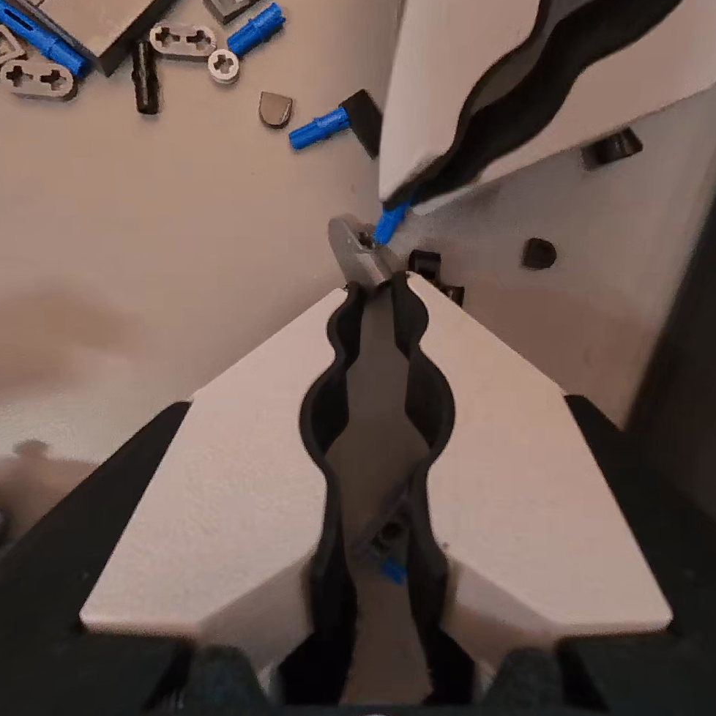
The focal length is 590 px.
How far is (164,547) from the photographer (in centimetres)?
7.2

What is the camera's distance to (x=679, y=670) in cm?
5.8

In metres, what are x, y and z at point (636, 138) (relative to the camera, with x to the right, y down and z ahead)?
(0.080, -0.063, 0.164)

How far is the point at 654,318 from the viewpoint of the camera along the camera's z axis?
174 millimetres

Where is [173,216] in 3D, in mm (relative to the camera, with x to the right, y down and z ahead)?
(-47, -36, 150)

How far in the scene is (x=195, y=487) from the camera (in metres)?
0.080

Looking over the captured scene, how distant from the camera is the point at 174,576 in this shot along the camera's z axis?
6.9 cm

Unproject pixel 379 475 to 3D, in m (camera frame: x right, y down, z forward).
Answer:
(0.006, 0.032, 0.163)

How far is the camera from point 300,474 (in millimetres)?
81

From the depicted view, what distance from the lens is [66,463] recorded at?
15.0 cm

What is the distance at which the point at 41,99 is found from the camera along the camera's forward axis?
142mm

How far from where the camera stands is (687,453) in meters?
0.160
